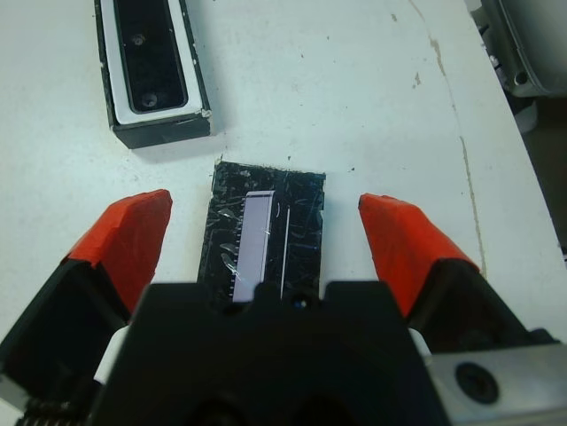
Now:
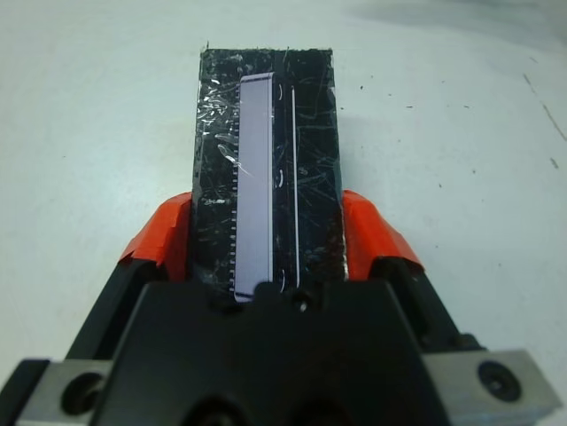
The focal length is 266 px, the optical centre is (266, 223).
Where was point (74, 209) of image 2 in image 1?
[0, 135]
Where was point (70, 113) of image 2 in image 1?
out of view
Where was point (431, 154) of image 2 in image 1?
[294, 23]
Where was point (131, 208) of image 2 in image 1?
[48, 122]
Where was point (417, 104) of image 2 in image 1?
out of view
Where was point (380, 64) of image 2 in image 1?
out of view
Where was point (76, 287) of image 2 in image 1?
[28, 192]
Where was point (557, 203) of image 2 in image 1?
[396, 47]
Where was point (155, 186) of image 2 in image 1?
[62, 99]
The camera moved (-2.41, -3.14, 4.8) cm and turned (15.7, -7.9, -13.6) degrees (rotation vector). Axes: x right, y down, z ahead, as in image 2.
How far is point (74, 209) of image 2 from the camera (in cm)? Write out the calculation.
In image 1: (0, 135)
Lens distortion: too large to triangulate
Depth: about 13.7 cm
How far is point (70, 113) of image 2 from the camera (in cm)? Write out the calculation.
In image 1: out of view, so can't triangulate
Depth: about 16.5 cm
